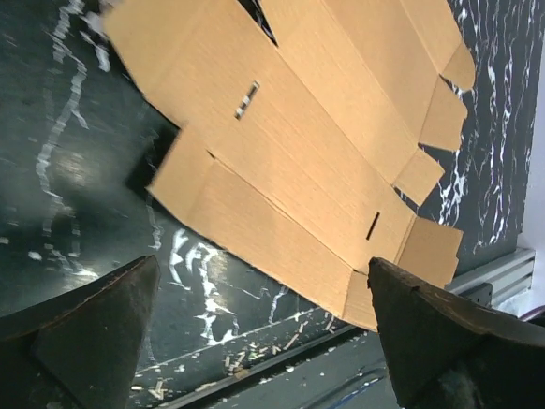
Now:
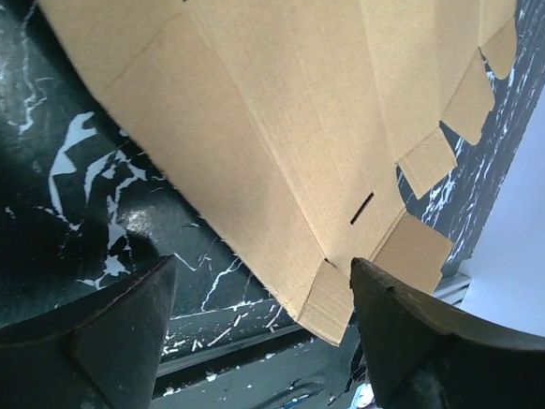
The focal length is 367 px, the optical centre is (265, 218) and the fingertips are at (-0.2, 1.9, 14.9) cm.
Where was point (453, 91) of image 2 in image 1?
[423, 117]
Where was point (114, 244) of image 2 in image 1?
[209, 293]
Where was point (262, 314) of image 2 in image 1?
[319, 320]
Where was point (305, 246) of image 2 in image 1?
[333, 265]
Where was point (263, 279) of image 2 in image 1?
[304, 294]
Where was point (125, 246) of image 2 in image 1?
[215, 292]
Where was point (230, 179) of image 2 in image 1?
[264, 239]
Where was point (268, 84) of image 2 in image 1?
[273, 177]
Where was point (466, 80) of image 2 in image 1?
[434, 104]
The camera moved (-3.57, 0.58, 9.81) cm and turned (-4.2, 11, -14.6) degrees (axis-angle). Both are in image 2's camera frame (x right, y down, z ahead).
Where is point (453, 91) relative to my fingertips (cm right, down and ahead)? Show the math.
In image 1: (423, 117)
Lens distortion: small
Corrected for the turn = (423, 117) rotated by (4.2, -11, 14.6) degrees = (370, 128)
Shift in x = 370 − 453 = -83 px
Pixels from centre = 370 − 265 = 105 px
Depth = (focal length × move right − pixels from centre × move ahead) / shift = (367 × (-3.57) − 105 × 9.81) / (-83) = (-1310.19 − 1030.05) / (-83) = -2340.24 / (-83) = 28.2 cm
Right of the camera ≈ 14.7 cm
Down from the camera ≈ -9.9 cm
From the fingertips = (right, down, depth) − fingertips = (14.7, -9.9, 28.2) − (-0.2, 1.9, 14.9) = (14.9, -11.8, 13.3) cm
Would closing now pinch that exact spot? no
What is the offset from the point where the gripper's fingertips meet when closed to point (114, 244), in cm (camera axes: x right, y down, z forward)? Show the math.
In image 1: (209, 293)
Lens distortion: small
Corrected for the turn = (209, 293) rotated by (4.2, -11, 14.6) degrees = (121, 242)
Shift in x = 121 − 114 = 7 px, too small to triangulate
Depth ≈ 13.6 cm
Right of the camera = (x − centre x) × depth / focal length = (114 − 265) × 13.6 / 367 = -5.6 cm
Down from the camera = (y − centre y) × depth / focal length = (244 − 218) × 13.6 / 367 = 1.0 cm
From the fingertips = (right, down, depth) − fingertips = (-5.6, 1.0, 13.6) − (-0.2, 1.9, 14.9) = (-5.4, -0.9, -1.3) cm
Would closing now pinch that exact spot? no
